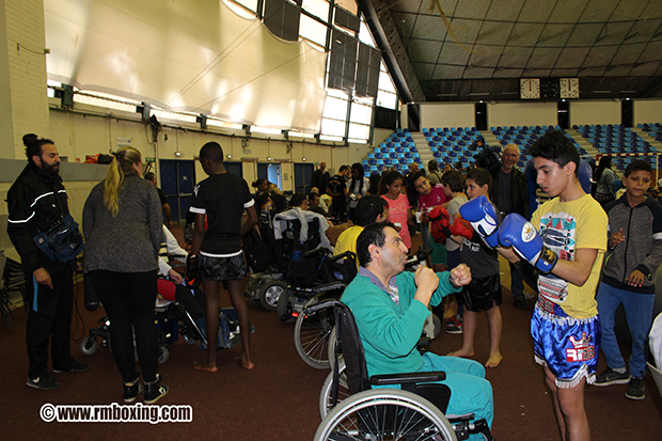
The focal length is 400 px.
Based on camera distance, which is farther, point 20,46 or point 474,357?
point 20,46

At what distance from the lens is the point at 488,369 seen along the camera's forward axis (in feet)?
10.4

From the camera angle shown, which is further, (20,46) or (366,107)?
(366,107)

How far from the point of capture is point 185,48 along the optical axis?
34.0 feet

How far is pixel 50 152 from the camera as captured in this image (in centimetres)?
290

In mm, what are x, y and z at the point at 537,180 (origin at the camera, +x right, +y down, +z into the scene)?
(904, -173, 1771)

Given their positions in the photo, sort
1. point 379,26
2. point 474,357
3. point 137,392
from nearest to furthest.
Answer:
point 137,392, point 474,357, point 379,26

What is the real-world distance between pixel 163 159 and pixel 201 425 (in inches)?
446

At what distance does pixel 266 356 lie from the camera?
3551 mm

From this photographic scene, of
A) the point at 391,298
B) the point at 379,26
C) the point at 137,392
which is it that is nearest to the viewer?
the point at 391,298

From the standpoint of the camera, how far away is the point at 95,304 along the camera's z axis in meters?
3.01

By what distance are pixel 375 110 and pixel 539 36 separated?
931 centimetres

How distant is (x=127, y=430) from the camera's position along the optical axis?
8.05ft

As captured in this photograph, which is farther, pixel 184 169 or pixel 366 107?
pixel 366 107

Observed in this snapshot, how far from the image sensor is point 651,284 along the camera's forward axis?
2660 mm

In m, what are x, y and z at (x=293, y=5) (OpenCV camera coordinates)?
(-1.39, -7.90, 14.89)

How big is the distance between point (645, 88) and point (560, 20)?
10.3m

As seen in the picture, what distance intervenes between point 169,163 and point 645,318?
12.6 meters

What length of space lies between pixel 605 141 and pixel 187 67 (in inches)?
955

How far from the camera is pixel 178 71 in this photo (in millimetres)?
10539

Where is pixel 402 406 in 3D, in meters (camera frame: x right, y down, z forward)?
(0.29, 0.76, 1.65)

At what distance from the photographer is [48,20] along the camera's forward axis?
24.9 feet

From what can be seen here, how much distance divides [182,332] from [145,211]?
1.31 metres
